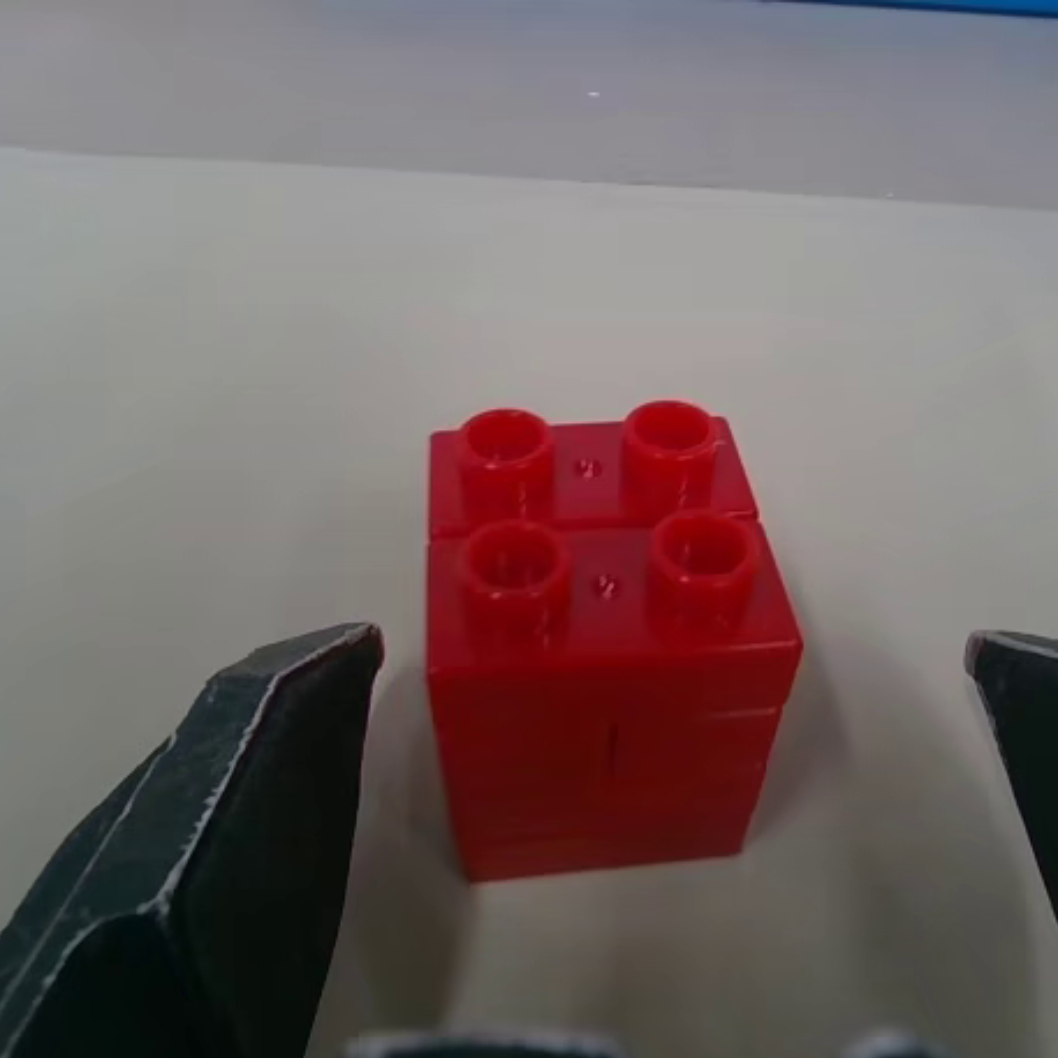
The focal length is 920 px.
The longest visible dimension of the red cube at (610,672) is 4.8 cm.
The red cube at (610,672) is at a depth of 8.1 cm.
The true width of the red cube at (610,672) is 3.3 cm.
